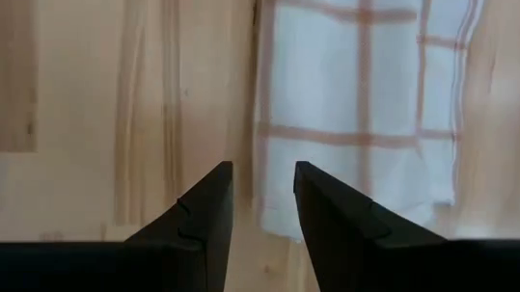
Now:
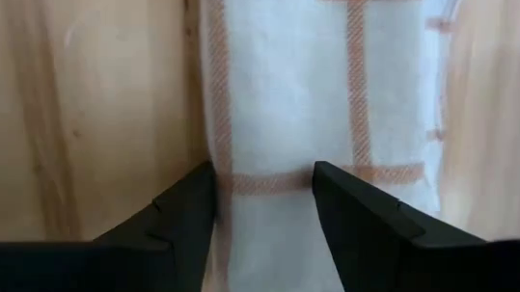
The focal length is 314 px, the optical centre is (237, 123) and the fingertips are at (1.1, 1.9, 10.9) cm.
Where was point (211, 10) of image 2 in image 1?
[266, 27]
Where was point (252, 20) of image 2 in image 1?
[289, 35]
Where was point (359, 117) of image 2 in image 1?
[363, 99]
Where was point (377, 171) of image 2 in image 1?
[374, 137]
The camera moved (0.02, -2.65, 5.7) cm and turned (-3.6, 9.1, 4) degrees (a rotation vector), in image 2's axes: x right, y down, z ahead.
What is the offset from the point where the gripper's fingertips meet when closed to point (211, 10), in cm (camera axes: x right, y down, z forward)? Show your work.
Match in image 1: (266, 27)
Lens distortion: small
Without the rotation = (266, 27) rotated by (3.6, -9.1, -4) degrees = (209, 5)
Disparity in y = 5 − 10 = -5 px, too small to triangulate
Estimated depth ≈ 9.3 cm
Right of the camera = (x − centre x) × depth / focal length = (211 − 237) × 9.3 / 314 = -0.8 cm
Down from the camera = (y − centre y) × depth / focal length = (10 − 123) × 9.3 / 314 = -3.3 cm
From the fingertips = (right, down, depth) − fingertips = (-0.8, -3.3, 9.3) − (1.1, 1.9, 10.9) = (-1.9, -5.2, -1.6) cm
Between the fingers? no
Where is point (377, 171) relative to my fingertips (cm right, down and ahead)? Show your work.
Match in image 1: (374, 137)
Lens distortion: small
Without the rotation = (374, 137) rotated by (3.6, -9.1, -4) degrees = (318, 110)
Disparity in y = 110 − 171 = -61 px
Pixels from centre = 110 − 123 = -13 px
Depth = (focal length × move down − pixels from centre × move ahead) / disparity = (314 × (-2.65) − (-13) × 5.7) / (-61) = (-832.1 − (-74.1)) / (-61) = -758 / (-61) = 12.4 cm
Right of the camera = (x − centre x) × depth / focal length = (377 − 237) × 12.4 / 314 = 5.5 cm
Down from the camera = (y − centre y) × depth / focal length = (171 − 123) × 12.4 / 314 = 1.9 cm
From the fingertips = (right, down, depth) − fingertips = (5.5, 1.9, 12.4) − (1.1, 1.9, 10.9) = (4.4, 0.0, 1.5) cm
Between the fingers? maybe
